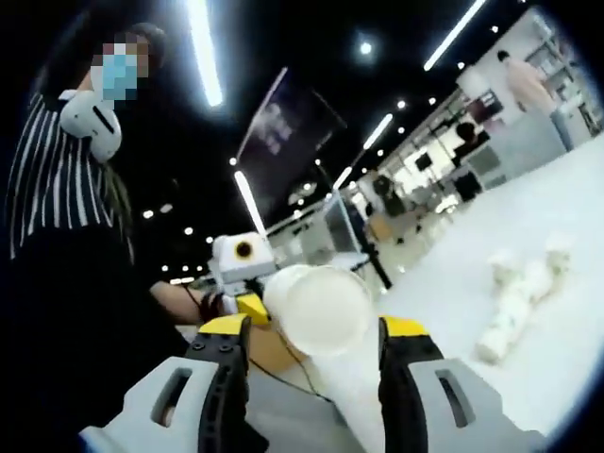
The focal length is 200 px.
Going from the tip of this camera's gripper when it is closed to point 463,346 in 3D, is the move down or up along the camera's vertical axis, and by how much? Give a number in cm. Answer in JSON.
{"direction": "down", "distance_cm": 13.4}

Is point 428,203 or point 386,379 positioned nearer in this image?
point 386,379

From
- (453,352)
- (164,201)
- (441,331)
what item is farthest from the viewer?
(164,201)

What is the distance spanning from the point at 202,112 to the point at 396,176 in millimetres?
4880

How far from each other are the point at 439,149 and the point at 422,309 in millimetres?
5298

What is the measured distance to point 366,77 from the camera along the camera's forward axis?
8.400 ft

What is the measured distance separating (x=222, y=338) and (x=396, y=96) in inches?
183.68

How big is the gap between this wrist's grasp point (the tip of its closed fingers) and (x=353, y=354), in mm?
372

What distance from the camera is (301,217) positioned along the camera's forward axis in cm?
615.6

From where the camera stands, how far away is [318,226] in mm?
5984

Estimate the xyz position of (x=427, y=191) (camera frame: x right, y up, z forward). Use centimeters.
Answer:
(290.5, 98.0, 443.0)

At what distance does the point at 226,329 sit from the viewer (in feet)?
0.27

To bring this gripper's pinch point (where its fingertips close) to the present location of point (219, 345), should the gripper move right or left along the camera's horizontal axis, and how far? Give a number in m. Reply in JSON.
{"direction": "left", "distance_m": 0.052}

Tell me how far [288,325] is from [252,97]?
2648mm

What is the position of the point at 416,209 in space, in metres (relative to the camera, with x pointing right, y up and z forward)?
(2.686, 0.509, 4.664)

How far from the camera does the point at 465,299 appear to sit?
0.31m

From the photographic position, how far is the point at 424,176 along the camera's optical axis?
14.711 ft

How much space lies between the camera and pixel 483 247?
1.395ft

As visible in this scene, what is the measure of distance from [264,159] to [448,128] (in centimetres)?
530.8

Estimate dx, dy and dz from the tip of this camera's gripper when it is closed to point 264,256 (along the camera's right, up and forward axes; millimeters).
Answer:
(-76, 19, 138)

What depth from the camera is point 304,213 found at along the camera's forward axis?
6.15m

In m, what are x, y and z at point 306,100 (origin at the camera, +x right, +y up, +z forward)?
(-0.020, 0.423, 0.557)

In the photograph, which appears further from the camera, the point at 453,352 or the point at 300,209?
the point at 300,209

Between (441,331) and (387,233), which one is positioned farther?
(387,233)

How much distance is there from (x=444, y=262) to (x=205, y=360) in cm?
67.6

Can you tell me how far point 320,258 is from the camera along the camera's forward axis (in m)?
5.77

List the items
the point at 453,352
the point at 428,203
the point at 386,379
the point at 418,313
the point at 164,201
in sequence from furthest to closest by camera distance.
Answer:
the point at 428,203
the point at 164,201
the point at 418,313
the point at 453,352
the point at 386,379
